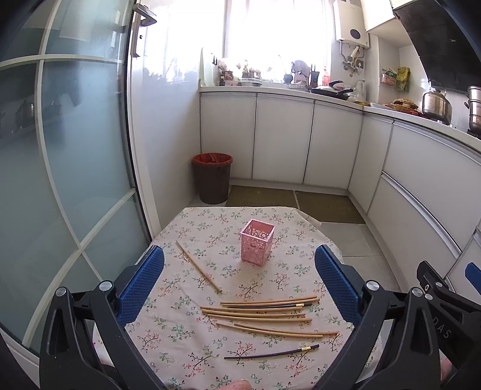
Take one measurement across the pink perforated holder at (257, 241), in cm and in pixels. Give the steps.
True span: about 12.2 cm
Edge pixels: (248, 262), (261, 221)
Apparent span = sqrt((261 - 248)^2 + (262 - 221)^2) = 43 px
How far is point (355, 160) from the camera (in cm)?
124.3
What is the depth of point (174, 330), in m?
0.306
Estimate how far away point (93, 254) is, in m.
0.302
